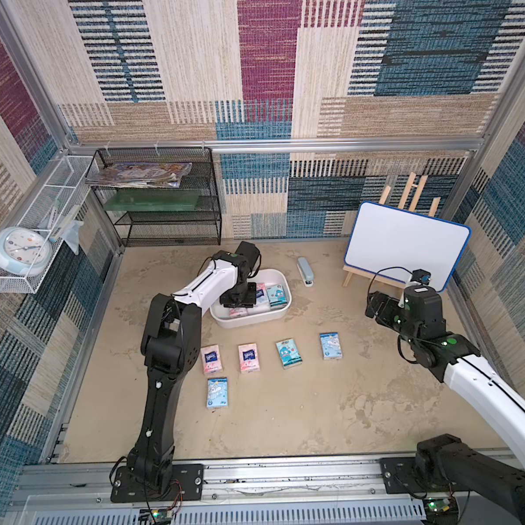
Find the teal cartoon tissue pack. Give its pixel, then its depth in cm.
(289, 355), 91.6 cm
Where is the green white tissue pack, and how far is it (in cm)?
(276, 294), 104.2 cm
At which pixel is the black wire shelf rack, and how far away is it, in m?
(201, 227), 1.214 m
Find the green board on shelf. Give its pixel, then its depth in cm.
(123, 199), 100.5 cm
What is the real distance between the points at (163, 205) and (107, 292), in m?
0.435
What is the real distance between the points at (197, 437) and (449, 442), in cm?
56.0
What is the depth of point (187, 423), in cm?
83.5
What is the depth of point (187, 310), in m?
0.581
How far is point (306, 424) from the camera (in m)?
0.833
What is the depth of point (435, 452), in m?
0.646
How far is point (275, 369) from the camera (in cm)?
91.6
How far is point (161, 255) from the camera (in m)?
1.192
